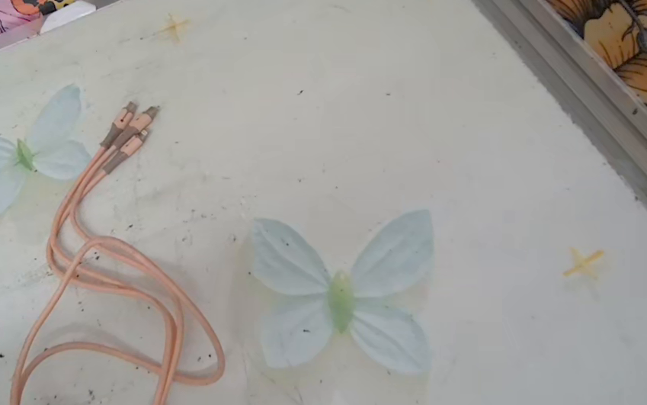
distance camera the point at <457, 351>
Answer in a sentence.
It's 27.7 centimeters away.
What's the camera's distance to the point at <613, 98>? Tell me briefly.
Estimated at 40.4 centimeters.
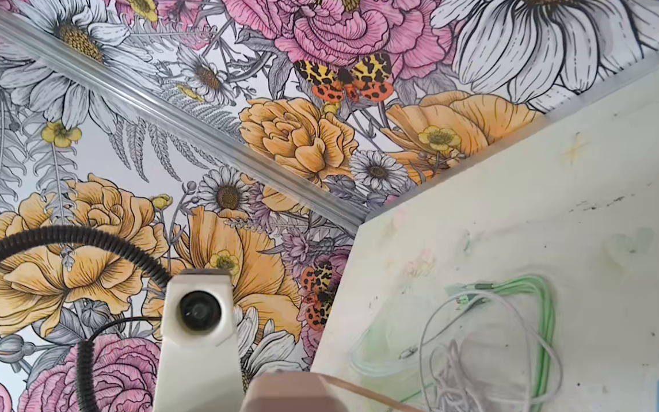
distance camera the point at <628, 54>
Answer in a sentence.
It's 44.5 centimeters away.
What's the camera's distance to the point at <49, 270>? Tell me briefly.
Estimated at 69.7 centimeters.
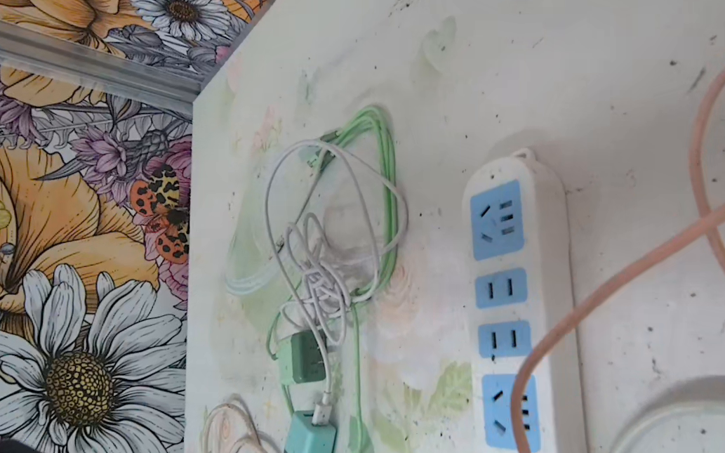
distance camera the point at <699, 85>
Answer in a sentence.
It's 18.9 centimeters away.
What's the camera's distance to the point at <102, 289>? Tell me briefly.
Estimated at 79.2 centimeters.
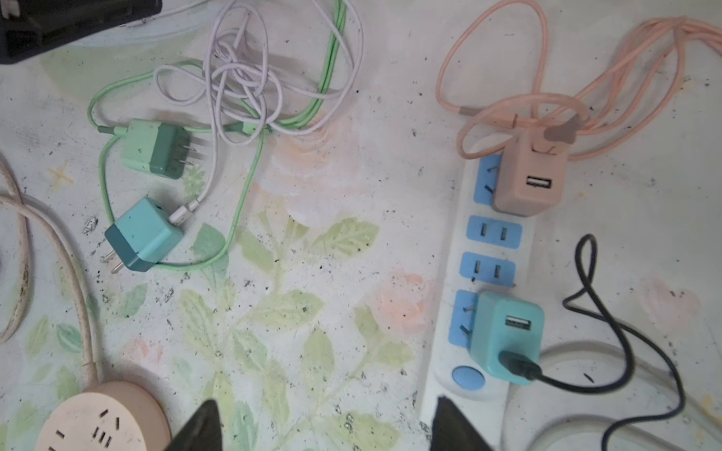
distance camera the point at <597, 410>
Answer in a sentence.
It's 26.0 centimeters away.
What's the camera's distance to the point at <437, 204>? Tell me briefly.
Estimated at 28.1 centimeters.
